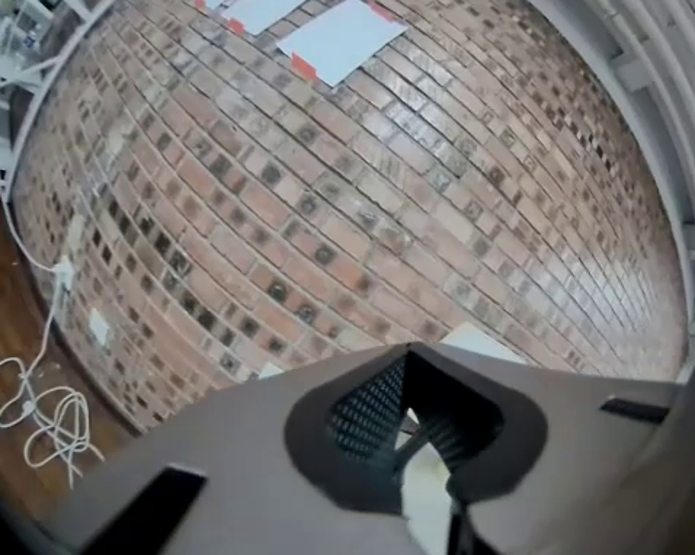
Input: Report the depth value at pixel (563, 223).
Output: approx. 445 mm
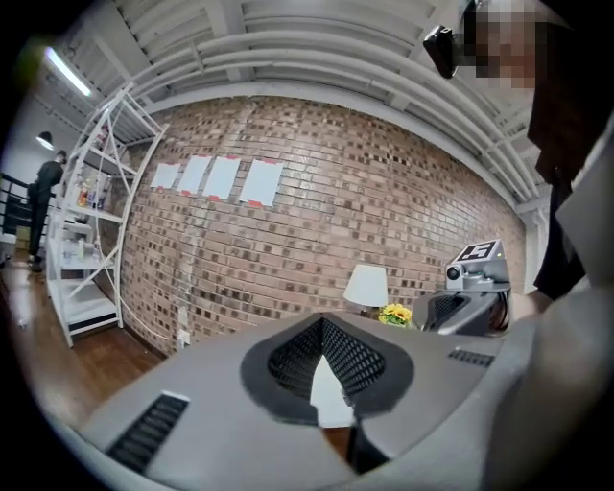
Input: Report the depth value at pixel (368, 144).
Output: approx. 928 mm
